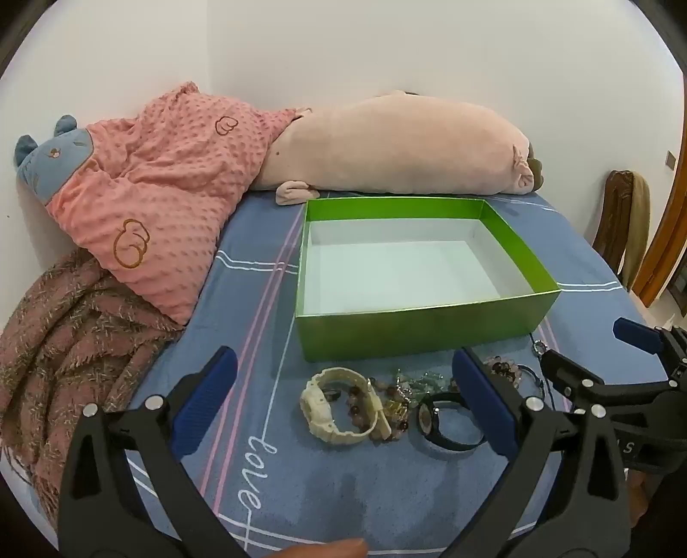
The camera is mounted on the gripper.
how far away is the spot at pixel column 529, row 144 from the camera in this shot
(Unit: cm) -> 55.0
What is the Euclidean distance between the spot at pixel column 426, row 202 and the spot at pixel column 443, row 189, in cm? -> 17.9
Camera distance of the spot at pixel column 443, row 189, in cm? -> 49.8
How long would a straight line from the spot at pixel column 460, row 172 to the spot at pixel column 529, row 144 be, in cm? -> 35.3
What's the length of the vector from the spot at pixel column 234, row 208 to the spot at pixel column 223, row 195, in cm? -> 3.8
Which is closer to the camera if you compare the spot at pixel column 223, row 195 and the spot at pixel column 150, row 291? -> spot at pixel column 150, row 291
Find the depth of the spot at pixel column 426, row 202. (Unit: cm) -> 35.8
Along the viewing direction, how far away is the spot at pixel column 460, row 172, in cm? -> 46.3
